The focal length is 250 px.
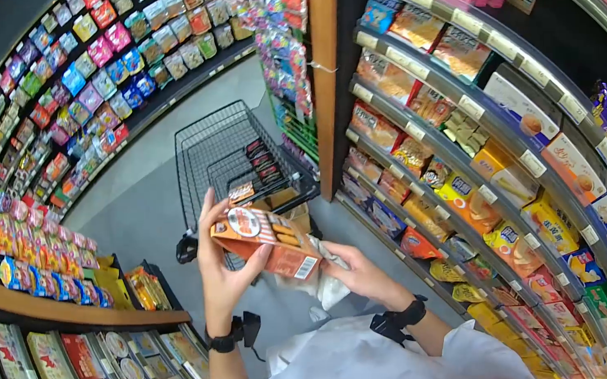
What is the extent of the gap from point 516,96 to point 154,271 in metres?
2.06

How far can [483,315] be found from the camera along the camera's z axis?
1041 millimetres

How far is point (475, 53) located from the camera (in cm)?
42.3

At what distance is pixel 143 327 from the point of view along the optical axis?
0.97 m

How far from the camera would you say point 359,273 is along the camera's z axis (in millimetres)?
352

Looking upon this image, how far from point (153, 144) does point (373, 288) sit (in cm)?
215.6

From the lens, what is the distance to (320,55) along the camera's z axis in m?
0.69

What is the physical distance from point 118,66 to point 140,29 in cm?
37.0

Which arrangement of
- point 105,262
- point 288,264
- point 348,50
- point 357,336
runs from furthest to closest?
point 105,262, point 348,50, point 357,336, point 288,264

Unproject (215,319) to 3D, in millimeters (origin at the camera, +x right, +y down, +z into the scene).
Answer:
(-128, 187, 314)

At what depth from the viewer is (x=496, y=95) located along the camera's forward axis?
0.42 meters

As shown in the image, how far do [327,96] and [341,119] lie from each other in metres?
0.15

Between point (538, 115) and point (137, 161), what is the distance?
8.025 feet

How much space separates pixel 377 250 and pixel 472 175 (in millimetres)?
1044

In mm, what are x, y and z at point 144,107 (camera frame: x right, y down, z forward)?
(-1621, -809, 2089)

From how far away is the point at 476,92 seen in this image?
18.18 inches

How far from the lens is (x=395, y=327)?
1.165ft

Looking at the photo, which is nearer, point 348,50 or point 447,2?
point 447,2

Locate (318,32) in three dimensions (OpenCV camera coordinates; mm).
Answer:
(36, -435, 604)

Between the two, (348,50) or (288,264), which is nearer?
(288,264)

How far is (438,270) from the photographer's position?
4.082 ft

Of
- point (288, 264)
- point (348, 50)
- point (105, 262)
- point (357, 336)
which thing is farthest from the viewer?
point (105, 262)

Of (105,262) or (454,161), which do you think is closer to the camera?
(454,161)
